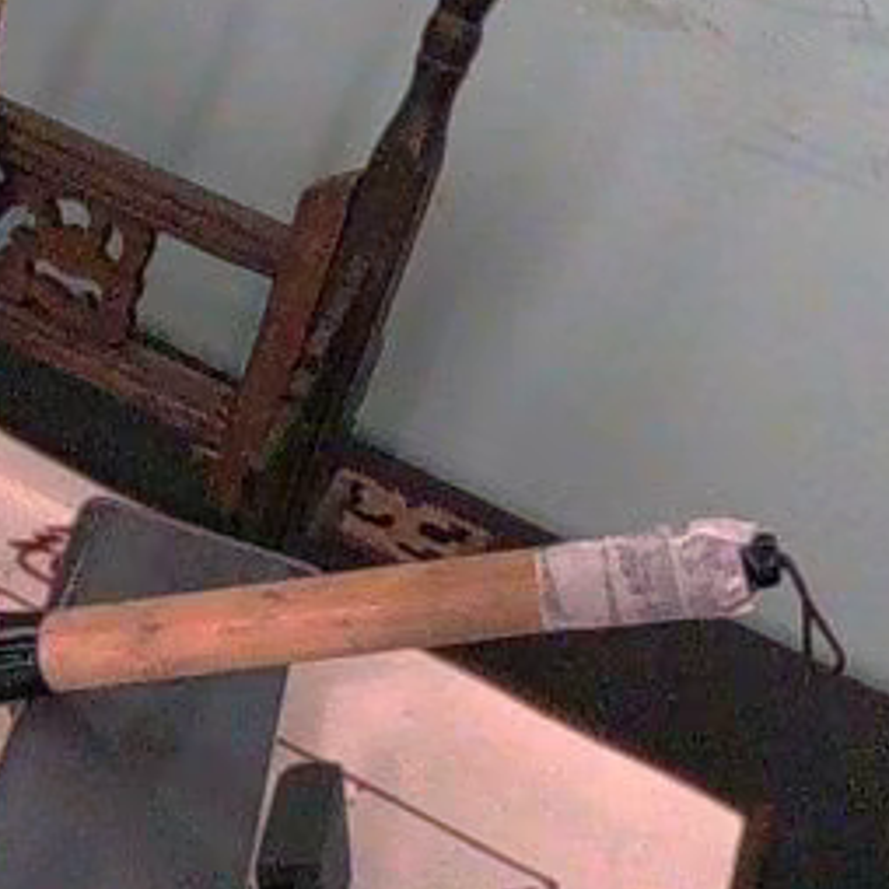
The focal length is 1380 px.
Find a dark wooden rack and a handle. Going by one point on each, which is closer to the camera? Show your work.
Dark wooden rack: pixel (71, 218), depth ≈ 33.6 cm
Handle: pixel (663, 575), depth ≈ 20.5 cm
Depths: 20.5 < 33.6
Answer: handle
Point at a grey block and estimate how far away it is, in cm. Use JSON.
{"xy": [127, 796], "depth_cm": 22.1}
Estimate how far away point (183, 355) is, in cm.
44.9
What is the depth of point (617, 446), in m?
0.445
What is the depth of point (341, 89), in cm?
42.9
